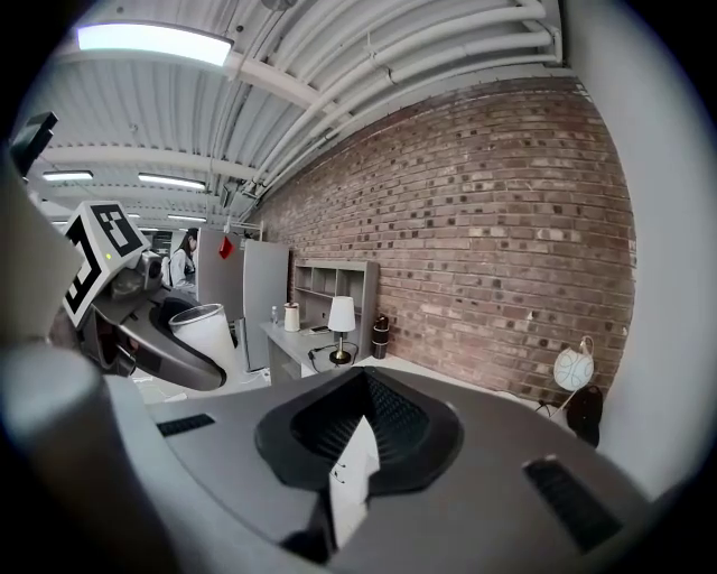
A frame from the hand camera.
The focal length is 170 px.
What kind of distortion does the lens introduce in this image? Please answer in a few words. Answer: Strong fisheye distortion.
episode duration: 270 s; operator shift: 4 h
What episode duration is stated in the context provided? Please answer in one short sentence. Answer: The stated episode duration is 270 s.
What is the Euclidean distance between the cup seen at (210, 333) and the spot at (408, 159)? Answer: 1.239 m
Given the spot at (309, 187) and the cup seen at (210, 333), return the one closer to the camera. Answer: The cup seen at (210, 333)
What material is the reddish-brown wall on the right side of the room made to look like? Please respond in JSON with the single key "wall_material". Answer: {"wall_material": "brick"}
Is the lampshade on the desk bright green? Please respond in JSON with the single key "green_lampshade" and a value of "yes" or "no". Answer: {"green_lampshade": "no"}
